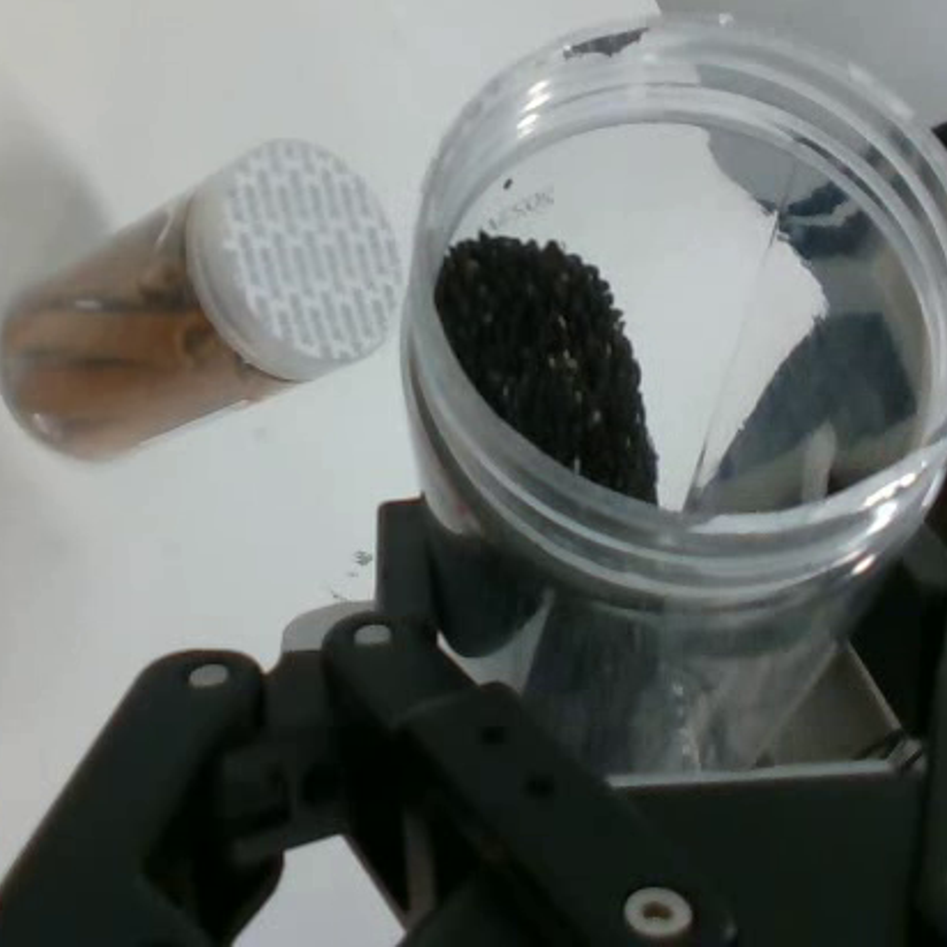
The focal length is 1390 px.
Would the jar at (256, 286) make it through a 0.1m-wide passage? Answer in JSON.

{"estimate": true}

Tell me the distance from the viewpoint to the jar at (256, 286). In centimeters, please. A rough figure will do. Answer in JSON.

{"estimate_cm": 35}

